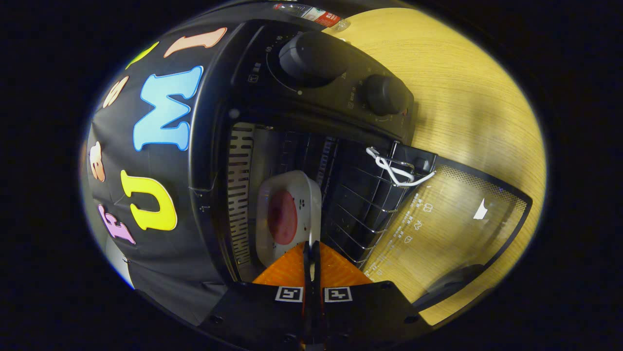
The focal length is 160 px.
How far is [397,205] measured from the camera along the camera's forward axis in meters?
0.126

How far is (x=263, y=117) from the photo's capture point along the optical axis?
0.070 meters

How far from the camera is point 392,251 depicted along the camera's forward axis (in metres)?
0.151

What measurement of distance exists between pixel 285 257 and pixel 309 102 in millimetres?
124

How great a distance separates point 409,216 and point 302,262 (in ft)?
0.396

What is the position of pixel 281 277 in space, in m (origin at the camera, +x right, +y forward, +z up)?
(-0.022, 0.079, -0.073)

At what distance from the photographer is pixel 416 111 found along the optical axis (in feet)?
0.424

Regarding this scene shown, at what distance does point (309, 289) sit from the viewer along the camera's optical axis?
0.217 ft

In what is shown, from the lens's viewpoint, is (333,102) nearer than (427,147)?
Yes

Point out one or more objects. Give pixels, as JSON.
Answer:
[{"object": "toaster oven", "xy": [312, 146]}, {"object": "door handle", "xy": [448, 284]}, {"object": "white tray", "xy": [292, 195]}, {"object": "open glass door", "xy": [452, 219]}]

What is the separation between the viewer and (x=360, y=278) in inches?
3.03

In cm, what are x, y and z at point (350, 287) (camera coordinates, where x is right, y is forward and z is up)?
(1.8, 6.1, -6.6)

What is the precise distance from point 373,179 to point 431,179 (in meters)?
0.062

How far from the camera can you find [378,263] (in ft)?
0.537

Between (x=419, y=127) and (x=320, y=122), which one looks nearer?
(x=320, y=122)

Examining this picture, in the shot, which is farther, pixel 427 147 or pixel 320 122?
pixel 427 147

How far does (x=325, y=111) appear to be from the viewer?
8.3 centimetres

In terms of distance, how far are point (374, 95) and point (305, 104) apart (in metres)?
0.049
